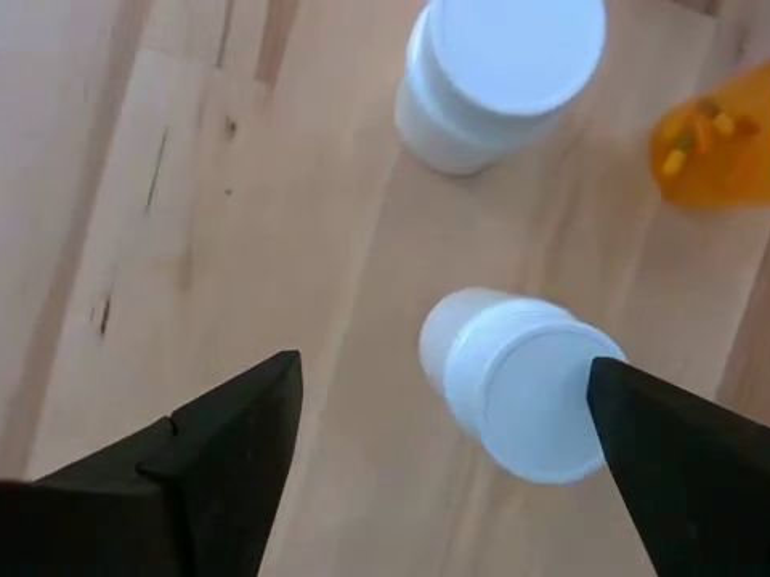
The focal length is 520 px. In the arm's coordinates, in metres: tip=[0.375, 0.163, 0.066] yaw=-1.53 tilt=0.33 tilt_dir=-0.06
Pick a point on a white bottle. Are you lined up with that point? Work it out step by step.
White bottle: at (520, 393)
Spot straight below the gripper: (455, 382)
Offset right in the image ≈ 0.013 m
Offset up in the image ≈ -0.002 m
Image right, in the arm's axes = (cos(yaw), sin(yaw)) = (cos(-1.53), sin(-1.53)) = (0.041, -0.999)
Image up, in the arm's axes = (-sin(yaw), cos(yaw)) = (0.999, 0.041)
Move = offset right · image right + offset up · image up = 0.013 · (0.041, -0.999) + (-0.002) · (0.999, 0.041) = (-0.001, -0.013) m
Target = tip + move = (0.375, 0.163) + (-0.001, -0.013) = (0.374, 0.150) m
Distance to move = √((-0.001)² + (-0.013)²) = 0.013 m
Lined up (within 0.02 m)? 0.013 < 0.02, so yes
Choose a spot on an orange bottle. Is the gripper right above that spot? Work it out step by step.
Orange bottle: at (757, 122)
Spot straight below the gripper: (455, 382)
Offset right in the image ≈ 0.075 m
Offset up in the image ≈ 0.060 m
Image right, in the arm's axes = (cos(yaw), sin(yaw)) = (cos(-1.53), sin(-1.53)) = (0.041, -0.999)
Image up, in the arm's axes = (-sin(yaw), cos(yaw)) = (0.999, 0.041)
Move = offset right · image right + offset up · image up = 0.075 · (0.041, -0.999) + 0.060 · (0.999, 0.041) = (0.063, -0.072) m
Target = tip + move = (0.375, 0.163) + (0.063, -0.072) = (0.438, 0.091) m
Distance to move = √(0.063² + (-0.072)²) = 0.096 m
Lined up (within 0.02 m)? 0.096 ≥ 0.02, so no
